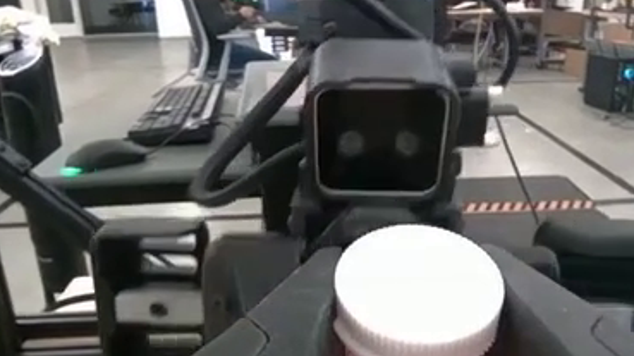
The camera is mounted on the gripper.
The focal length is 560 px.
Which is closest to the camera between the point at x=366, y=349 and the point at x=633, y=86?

point at x=366, y=349

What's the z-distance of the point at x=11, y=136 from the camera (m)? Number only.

1.64

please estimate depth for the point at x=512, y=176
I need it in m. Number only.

3.28

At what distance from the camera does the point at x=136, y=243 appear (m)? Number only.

0.19

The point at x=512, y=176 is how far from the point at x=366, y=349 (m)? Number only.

3.41

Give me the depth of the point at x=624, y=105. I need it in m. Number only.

4.38

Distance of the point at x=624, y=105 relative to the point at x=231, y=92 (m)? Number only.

4.11

